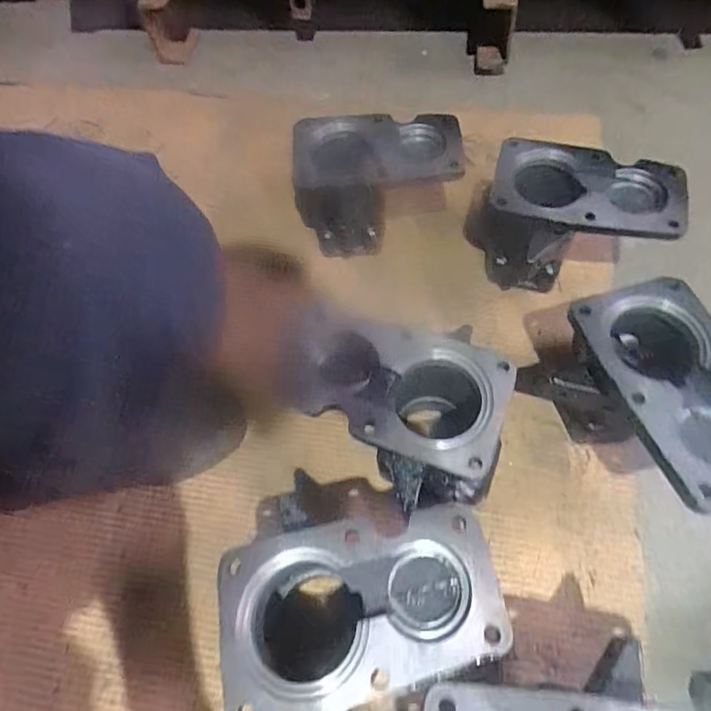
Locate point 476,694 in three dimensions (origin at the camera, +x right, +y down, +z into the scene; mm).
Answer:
(75, 209, 330)

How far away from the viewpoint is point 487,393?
16.50 inches

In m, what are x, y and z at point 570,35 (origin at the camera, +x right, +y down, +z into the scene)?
(0.337, -0.501, 0.772)

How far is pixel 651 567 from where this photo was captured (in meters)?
0.464

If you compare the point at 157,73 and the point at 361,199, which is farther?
the point at 157,73

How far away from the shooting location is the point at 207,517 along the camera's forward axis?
0.520 meters

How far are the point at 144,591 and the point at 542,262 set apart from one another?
1.696 feet

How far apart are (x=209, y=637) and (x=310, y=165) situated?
52.4 cm

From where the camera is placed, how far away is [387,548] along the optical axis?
372 mm

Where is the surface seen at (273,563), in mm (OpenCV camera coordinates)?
(-58, 146, 372)

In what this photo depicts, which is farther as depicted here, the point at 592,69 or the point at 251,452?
the point at 592,69

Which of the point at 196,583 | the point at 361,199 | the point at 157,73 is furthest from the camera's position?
the point at 157,73

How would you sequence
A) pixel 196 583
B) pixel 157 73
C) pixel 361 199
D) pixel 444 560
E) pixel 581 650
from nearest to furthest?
pixel 444 560
pixel 581 650
pixel 196 583
pixel 361 199
pixel 157 73

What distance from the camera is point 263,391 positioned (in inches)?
21.49

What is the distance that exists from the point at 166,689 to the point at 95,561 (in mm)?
133

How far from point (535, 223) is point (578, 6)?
466 millimetres

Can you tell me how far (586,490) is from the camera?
49.8cm

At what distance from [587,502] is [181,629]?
391 millimetres

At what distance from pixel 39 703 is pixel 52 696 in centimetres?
1.0

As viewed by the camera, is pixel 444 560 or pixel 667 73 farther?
pixel 667 73

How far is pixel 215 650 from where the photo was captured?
1.529 feet

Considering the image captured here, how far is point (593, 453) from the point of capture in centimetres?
51.3

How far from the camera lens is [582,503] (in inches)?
19.39
